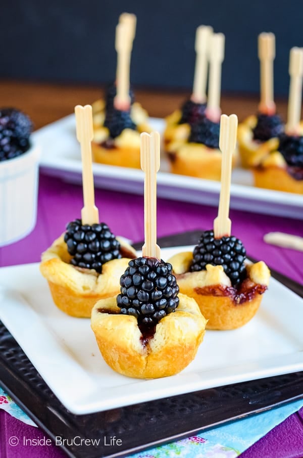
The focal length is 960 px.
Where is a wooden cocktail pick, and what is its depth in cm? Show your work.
Location: (150, 191)
Opposite edges: (150, 134), (152, 257)
Size in the image = √((152 - 150)² + (257 - 134)²) = 123 px
Physical size ≈ 5.1 cm
Depth = focal length × physical size / size in the image = 960 × 5.1 / 123 = 39.8 cm
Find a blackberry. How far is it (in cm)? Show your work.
Location: (148, 290)
Opposite edges: (146, 326), (150, 258)
Size in the image = √((150 - 146)² + (326 - 258)²) = 68 px
Physical size ≈ 2.9 cm
Depth = focal length × physical size / size in the image = 960 × 2.9 / 68 = 40.9 cm
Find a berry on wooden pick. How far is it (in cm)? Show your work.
Location: (88, 228)
Opposite edges: (82, 106), (97, 272)
Size in the image = √((97 - 82)² + (272 - 106)²) = 167 px
Physical size ≈ 7.8 cm
Depth = focal length × physical size / size in the image = 960 × 7.8 / 167 = 44.8 cm
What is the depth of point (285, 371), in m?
0.396
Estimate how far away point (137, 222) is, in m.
0.592
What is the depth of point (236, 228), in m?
0.585
